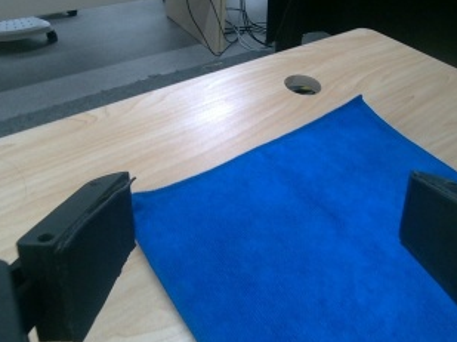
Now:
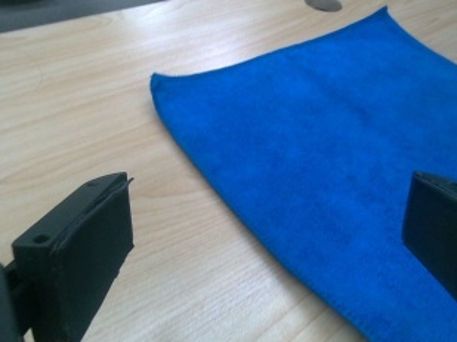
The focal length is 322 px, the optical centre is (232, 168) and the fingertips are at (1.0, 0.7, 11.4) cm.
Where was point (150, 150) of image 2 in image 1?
[127, 277]
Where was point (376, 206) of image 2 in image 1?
[347, 337]
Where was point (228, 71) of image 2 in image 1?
[206, 177]
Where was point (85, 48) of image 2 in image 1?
[69, 154]
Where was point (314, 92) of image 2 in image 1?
[289, 196]
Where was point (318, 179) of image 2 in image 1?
[291, 306]
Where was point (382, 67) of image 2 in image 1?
[357, 161]
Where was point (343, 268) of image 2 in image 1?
out of view
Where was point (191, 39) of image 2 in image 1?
[172, 137]
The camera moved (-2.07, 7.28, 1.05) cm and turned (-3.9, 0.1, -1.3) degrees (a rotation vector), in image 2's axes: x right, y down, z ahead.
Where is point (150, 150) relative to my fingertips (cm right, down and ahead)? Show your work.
In image 1: (127, 277)
Lens distortion: small
Corrected for the turn = (127, 277) rotated by (3.9, -0.1, 1.3) degrees = (126, 251)
Shift in y = 251 − 150 = 101 px
Pixels from centre = 251 − 168 = 83 px
Depth = (focal length × move down − pixels from centre × move ahead) ÷ shift = (322 × 7.28 − 83 × 1.05) ÷ 101 = (2344.16 − 87.15) ÷ 101 = 2257.01 ÷ 101 = 22.3 cm
Right of the camera = (x − centre x) × depth ÷ focal length = (150 − 232) × 22.3 ÷ 322 = -5.7 cm
Down from the camera = (y − centre y) × depth ÷ focal length = (150 − 168) × 22.3 ÷ 322 = -1.2 cm
From the fingertips = (right, down, depth) − fingertips = (-5.7, -1.2, 22.3) − (1.0, 0.7, 11.4) = (-6.7, -1.9, 10.9) cm
Would closing now pinch that exact spot? no
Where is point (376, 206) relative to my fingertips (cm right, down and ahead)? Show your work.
In image 1: (347, 337)
Lens distortion: small
Corrected for the turn = (347, 337) rotated by (3.9, -0.1, 1.3) degrees = (339, 312)
Shift in y = 312 − 206 = 106 px
Pixels from centre = 312 − 168 = 144 px
Depth = (focal length × move down − pixels from centre × move ahead) ÷ shift = (322 × 7.28 − 144 × 1.05) ÷ 106 = (2344.16 − 151.2) ÷ 106 = 2192.96 ÷ 106 = 20.7 cm
Right of the camera = (x − centre x) × depth ÷ focal length = (376 − 232) × 20.7 ÷ 322 = 9.3 cm
Down from the camera = (y − centre y) × depth ÷ focal length = (206 − 168) × 20.7 ÷ 322 = 2.4 cm
From the fingertips = (right, down, depth) − fingertips = (9.3, 2.4, 20.7) − (1.0, 0.7, 11.4) = (8.3, 1.7, 9.3) cm
Would closing now pinch that exact spot? no
